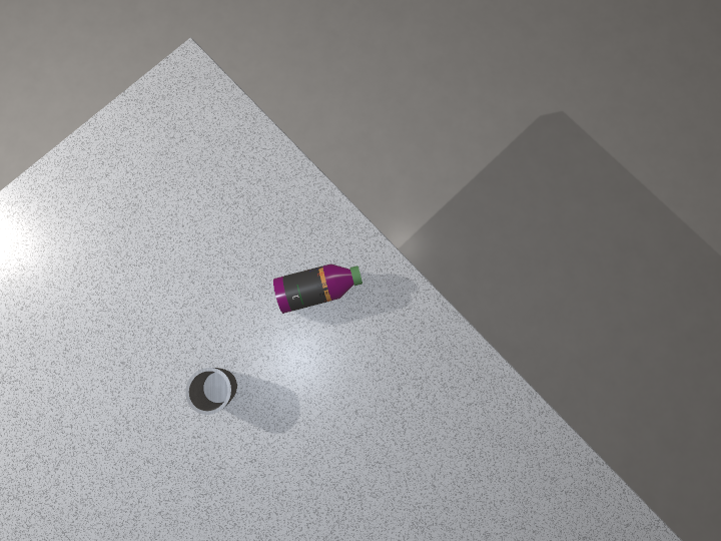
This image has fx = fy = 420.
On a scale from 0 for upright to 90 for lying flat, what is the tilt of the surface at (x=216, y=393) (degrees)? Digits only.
90
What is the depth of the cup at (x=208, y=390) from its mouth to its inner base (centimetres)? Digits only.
4.6
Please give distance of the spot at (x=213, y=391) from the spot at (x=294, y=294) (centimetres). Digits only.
20.3
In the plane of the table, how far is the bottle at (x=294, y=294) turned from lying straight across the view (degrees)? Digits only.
15
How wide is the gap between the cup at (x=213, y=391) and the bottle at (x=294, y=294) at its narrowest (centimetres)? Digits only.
12.0
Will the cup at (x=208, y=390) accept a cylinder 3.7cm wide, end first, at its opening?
yes
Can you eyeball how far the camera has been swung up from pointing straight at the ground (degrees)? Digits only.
9
